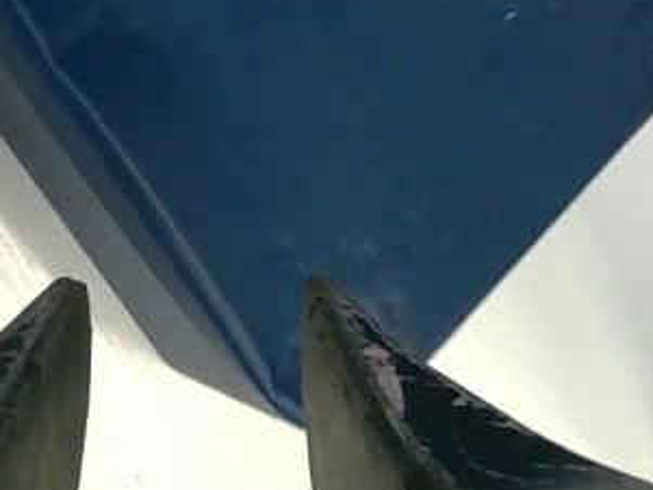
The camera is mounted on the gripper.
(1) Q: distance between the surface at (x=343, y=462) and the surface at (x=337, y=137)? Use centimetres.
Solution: 12.2cm
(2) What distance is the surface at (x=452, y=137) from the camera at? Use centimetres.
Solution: 23.5cm
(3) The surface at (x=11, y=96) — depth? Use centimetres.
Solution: 19.7cm
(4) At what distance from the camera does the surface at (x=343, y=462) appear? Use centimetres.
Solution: 10.1cm
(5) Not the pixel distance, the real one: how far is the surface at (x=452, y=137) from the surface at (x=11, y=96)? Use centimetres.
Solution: 10.6cm
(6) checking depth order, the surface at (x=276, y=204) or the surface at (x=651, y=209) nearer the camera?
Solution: the surface at (x=276, y=204)
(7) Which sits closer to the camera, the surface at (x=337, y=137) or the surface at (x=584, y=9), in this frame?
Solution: the surface at (x=337, y=137)
